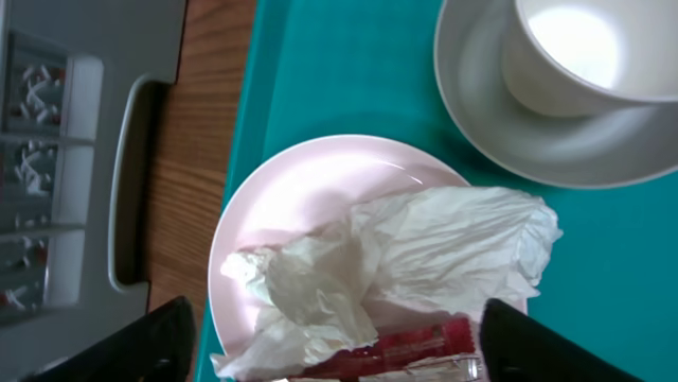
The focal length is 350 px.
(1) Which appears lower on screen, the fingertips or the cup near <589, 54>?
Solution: the fingertips
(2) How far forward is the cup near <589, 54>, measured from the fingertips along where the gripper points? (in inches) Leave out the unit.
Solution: 4.7
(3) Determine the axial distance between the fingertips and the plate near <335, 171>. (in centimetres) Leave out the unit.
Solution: 11.9
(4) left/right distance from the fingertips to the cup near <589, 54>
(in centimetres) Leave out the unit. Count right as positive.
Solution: 13.1
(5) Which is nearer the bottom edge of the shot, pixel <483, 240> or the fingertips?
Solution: the fingertips
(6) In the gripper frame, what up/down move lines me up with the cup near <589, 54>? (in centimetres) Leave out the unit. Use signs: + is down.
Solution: -6.1
